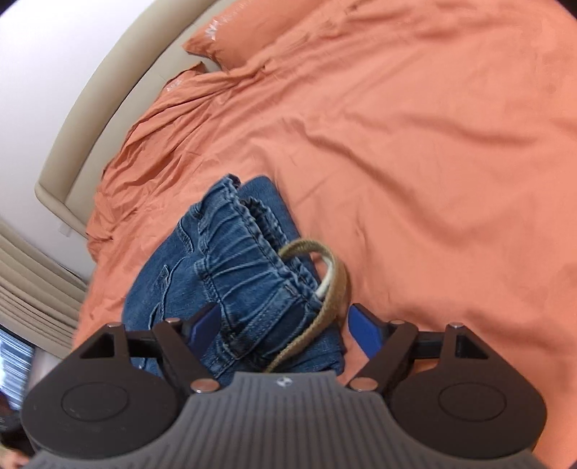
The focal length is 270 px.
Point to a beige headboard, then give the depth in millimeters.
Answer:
(90, 119), 951 millimeters

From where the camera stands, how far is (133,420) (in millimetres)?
39

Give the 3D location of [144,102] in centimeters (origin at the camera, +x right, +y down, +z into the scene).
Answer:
(-65.0, -63.2, 97.4)

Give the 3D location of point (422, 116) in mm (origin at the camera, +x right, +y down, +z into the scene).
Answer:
(114, -105, 186)

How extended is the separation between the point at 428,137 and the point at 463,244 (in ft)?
0.297

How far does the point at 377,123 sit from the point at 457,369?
0.724ft

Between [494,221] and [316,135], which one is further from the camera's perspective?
[316,135]

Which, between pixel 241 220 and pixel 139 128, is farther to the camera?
pixel 139 128

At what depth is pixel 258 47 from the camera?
29.79 inches

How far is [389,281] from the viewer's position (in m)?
0.148

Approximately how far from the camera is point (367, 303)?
6.06 inches

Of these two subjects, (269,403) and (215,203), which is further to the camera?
(215,203)

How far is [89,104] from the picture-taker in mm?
909

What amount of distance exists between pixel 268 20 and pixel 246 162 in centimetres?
74.7

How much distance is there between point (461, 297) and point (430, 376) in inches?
3.46

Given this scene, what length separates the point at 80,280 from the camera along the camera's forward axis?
152.5 centimetres

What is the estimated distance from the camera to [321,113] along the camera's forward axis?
29.0cm

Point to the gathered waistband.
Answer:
(245, 281)

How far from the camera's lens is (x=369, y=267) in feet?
0.526
